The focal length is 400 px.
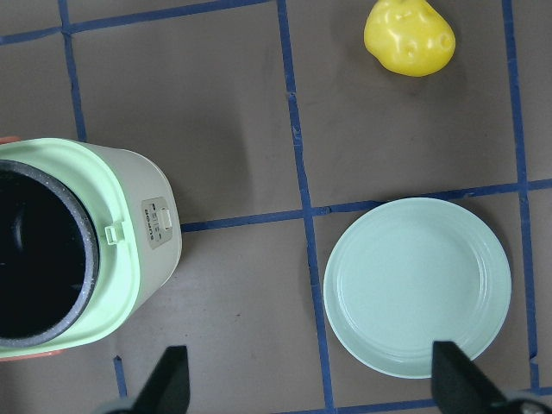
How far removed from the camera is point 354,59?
438 millimetres

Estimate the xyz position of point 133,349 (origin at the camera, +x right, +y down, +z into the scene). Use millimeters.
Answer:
(-179, 176, 482)

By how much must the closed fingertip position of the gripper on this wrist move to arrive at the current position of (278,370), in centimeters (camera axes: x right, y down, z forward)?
(-1.4, 13.8, 31.6)

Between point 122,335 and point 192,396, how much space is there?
0.113 metres

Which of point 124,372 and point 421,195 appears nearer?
point 421,195

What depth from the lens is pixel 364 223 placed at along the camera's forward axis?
43.4cm

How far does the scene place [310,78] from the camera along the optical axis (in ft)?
1.452

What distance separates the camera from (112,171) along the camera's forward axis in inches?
11.84

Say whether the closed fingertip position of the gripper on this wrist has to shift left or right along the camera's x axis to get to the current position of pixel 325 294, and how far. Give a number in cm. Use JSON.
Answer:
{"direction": "right", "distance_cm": 3.8}

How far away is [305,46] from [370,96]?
0.090m

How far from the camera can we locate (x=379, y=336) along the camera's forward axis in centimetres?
45.6

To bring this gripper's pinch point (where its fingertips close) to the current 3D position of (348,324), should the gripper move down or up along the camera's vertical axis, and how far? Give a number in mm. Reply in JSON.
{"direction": "down", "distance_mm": 77}

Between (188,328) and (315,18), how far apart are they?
1.259ft

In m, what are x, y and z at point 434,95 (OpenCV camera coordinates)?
(0.168, -0.120, 0.437)

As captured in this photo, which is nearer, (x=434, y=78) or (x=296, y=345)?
(x=434, y=78)

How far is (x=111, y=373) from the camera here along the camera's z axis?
19.13 inches

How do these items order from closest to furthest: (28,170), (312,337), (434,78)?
(28,170), (434,78), (312,337)

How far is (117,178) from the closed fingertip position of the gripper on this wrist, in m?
0.213

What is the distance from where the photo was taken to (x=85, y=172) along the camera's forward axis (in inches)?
11.66

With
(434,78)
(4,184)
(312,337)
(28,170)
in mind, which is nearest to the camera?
(28,170)

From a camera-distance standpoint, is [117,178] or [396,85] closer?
[117,178]

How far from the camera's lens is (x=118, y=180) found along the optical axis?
0.992ft

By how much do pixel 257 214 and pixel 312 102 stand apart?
5.55 inches

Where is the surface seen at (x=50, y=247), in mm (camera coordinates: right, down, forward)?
(-235, 44, 405)

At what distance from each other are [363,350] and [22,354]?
13.02 inches

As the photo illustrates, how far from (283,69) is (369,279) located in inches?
10.00

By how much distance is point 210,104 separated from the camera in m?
0.451
